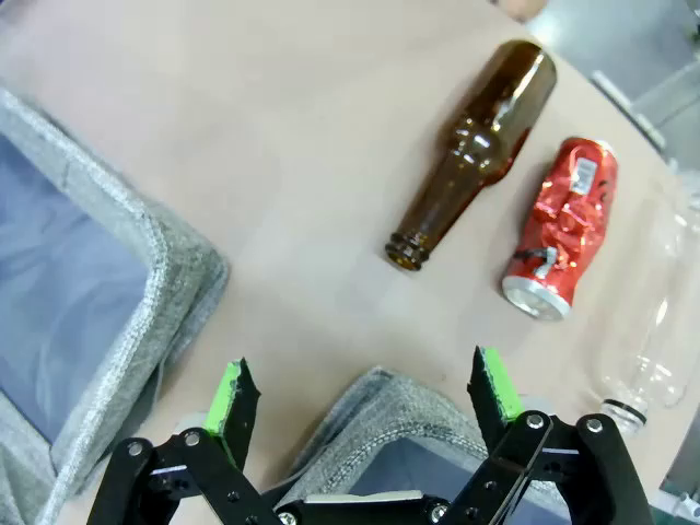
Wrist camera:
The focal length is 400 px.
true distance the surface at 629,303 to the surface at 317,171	0.279 m.
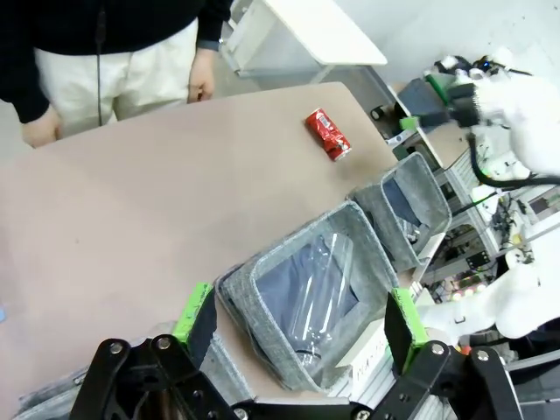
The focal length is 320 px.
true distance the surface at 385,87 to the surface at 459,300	2.944 m.
